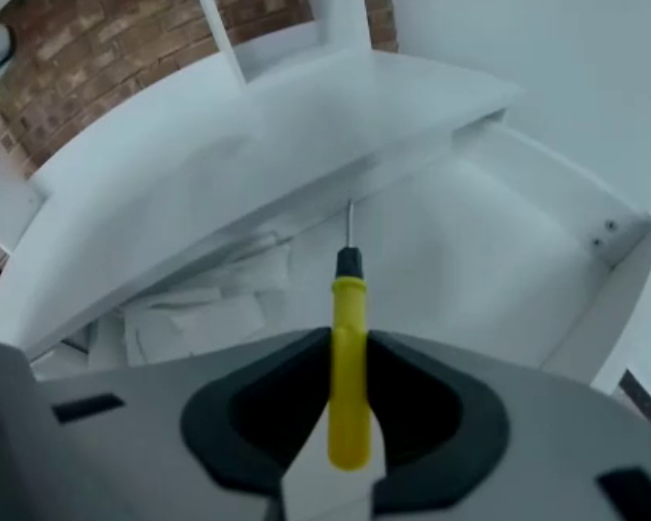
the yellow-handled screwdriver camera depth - 4.2 inches
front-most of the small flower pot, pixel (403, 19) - small flower pot not found
